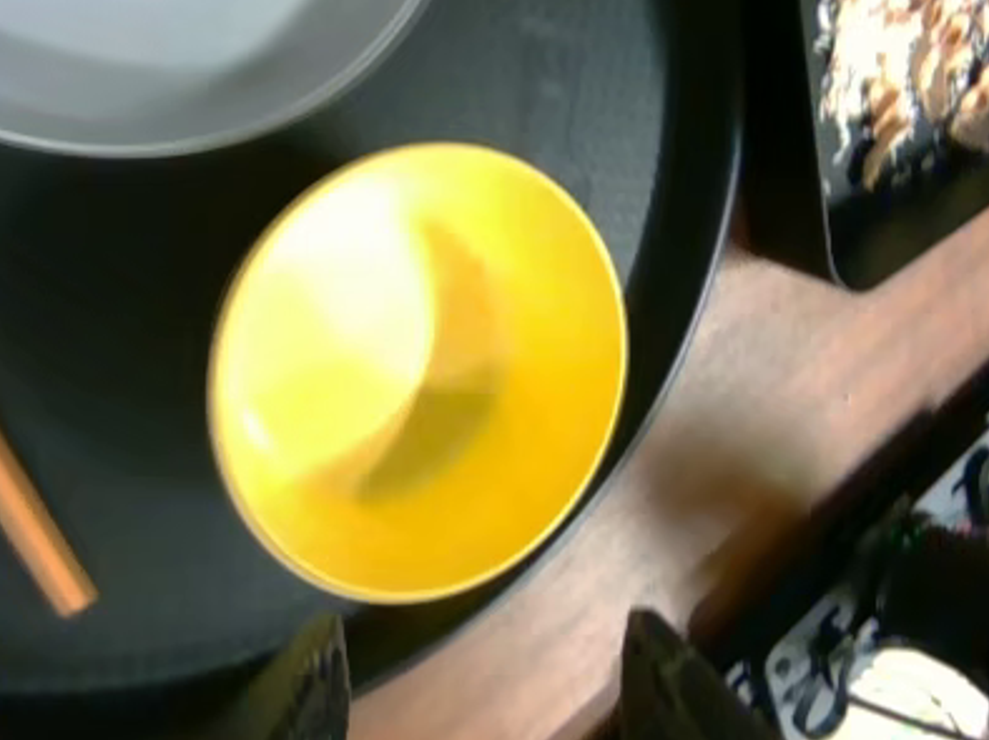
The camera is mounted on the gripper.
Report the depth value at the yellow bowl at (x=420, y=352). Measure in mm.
The yellow bowl at (x=420, y=352) sits about 257mm away.

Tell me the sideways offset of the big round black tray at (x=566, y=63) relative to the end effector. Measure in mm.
Roughly 25mm right for the big round black tray at (x=566, y=63).

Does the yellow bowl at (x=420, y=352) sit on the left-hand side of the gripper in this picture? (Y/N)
Y

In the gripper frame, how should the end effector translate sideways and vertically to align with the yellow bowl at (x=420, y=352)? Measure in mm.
The in-plane displacement from the gripper axis to the yellow bowl at (x=420, y=352) amounts to 22mm left and 37mm down.

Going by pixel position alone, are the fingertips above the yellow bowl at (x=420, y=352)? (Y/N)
N.

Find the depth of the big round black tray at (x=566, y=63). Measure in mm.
Its depth is about 266mm.

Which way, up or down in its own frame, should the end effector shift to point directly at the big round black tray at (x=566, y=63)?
In the gripper's own frame, the vertical direction toward the big round black tray at (x=566, y=63) is up.

